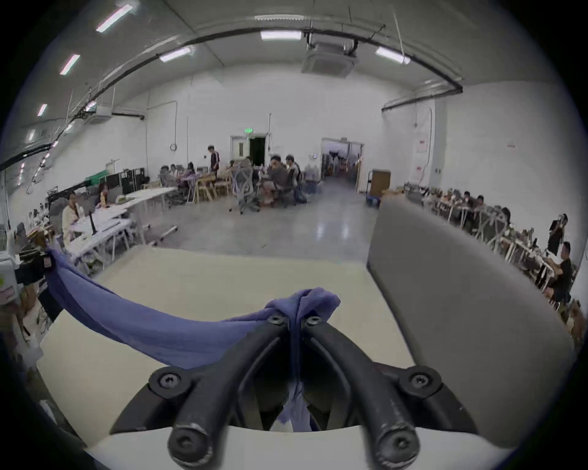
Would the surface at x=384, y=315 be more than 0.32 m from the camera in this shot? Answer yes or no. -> yes
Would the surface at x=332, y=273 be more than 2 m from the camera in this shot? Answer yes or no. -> no
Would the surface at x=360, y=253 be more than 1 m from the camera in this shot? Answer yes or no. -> yes
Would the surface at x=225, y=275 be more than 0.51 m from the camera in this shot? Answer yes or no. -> yes
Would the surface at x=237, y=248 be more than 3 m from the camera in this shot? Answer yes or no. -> no
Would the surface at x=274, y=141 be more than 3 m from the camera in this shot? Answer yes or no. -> yes
